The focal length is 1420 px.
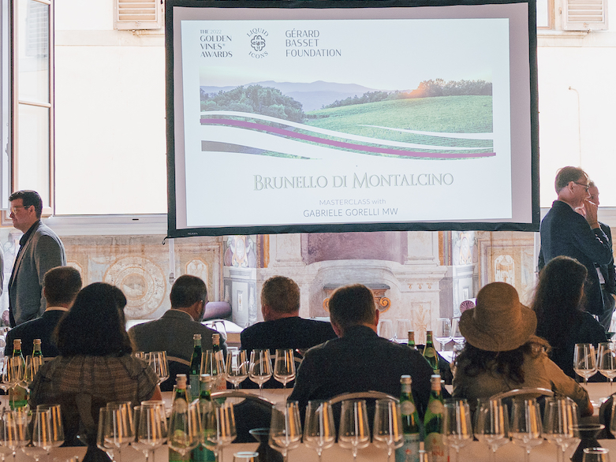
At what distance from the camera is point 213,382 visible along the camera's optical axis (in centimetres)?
602

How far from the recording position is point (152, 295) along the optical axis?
47.3 feet

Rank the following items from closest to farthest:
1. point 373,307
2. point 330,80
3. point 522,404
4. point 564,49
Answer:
point 522,404 → point 373,307 → point 330,80 → point 564,49

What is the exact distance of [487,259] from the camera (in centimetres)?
1420

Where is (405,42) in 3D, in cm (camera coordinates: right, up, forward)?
(88, 172, 1282)

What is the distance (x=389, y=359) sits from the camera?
219 inches

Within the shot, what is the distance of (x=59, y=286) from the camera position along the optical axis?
7.57 metres

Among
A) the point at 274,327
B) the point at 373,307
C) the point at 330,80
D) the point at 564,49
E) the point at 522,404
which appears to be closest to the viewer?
the point at 522,404

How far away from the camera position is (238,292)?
1424 centimetres

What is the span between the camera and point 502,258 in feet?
46.5

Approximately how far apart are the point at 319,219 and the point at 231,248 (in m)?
1.78

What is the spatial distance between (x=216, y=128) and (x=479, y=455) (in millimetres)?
8143

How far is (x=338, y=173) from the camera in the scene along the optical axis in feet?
42.1

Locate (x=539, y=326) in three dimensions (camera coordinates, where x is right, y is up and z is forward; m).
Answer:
(1.09, -0.45, 6.66)

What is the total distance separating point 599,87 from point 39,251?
11.0 metres

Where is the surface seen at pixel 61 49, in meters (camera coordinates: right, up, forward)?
(-3.35, 2.48, 19.31)

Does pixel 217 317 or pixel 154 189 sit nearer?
pixel 217 317

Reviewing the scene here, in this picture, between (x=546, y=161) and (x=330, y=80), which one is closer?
(x=330, y=80)

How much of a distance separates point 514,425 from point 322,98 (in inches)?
333

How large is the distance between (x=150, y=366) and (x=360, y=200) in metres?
7.21

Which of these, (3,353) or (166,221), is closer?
(3,353)

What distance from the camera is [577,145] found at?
19232mm

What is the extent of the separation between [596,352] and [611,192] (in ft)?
43.3
